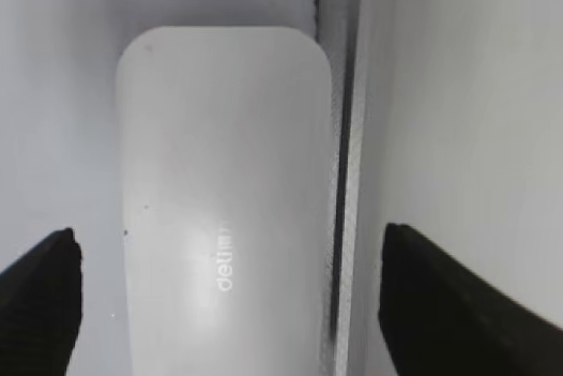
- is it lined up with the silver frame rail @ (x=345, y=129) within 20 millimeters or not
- No.
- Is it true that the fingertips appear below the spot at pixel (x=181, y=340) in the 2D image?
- No.
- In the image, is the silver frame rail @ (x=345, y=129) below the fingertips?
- No.
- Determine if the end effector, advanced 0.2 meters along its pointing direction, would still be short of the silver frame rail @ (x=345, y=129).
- No.
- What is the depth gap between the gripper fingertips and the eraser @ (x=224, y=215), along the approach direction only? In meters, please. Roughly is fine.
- 0.04 meters.
